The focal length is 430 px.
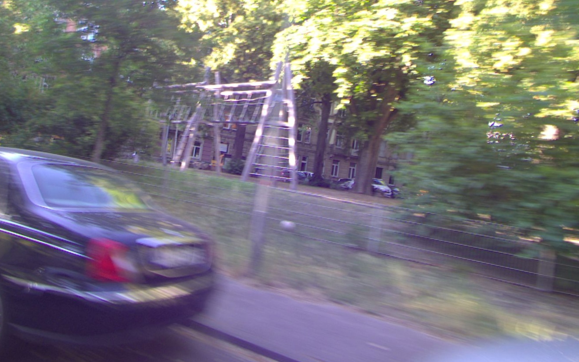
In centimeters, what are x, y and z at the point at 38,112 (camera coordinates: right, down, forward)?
(-789, -205, 1293)

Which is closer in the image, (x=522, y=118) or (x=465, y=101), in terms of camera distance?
(x=522, y=118)

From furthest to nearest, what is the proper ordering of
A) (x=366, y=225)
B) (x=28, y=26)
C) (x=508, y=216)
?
(x=28, y=26) → (x=366, y=225) → (x=508, y=216)

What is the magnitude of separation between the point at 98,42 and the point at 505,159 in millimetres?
7576

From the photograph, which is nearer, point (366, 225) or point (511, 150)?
point (511, 150)

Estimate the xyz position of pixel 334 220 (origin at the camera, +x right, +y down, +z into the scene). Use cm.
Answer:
(82, 70, 819)

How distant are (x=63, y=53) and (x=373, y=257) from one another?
24.1ft

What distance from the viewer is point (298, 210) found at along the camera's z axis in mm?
10235

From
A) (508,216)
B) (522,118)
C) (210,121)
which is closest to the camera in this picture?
(508,216)

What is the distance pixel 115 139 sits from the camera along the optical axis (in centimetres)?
1159

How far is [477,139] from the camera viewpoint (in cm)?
810

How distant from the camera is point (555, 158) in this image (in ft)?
25.7

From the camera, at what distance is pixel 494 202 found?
9.03m

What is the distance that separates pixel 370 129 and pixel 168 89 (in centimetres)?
1678

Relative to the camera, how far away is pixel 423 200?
827cm

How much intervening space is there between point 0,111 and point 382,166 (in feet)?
176

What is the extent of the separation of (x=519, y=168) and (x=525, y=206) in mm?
953

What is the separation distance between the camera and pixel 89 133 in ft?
35.9

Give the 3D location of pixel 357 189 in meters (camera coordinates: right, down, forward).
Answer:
(3.68, 0.45, 24.28)

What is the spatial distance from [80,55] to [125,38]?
861mm

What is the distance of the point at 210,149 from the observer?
52.0 metres

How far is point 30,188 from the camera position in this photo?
9.88 feet

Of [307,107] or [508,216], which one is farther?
[307,107]
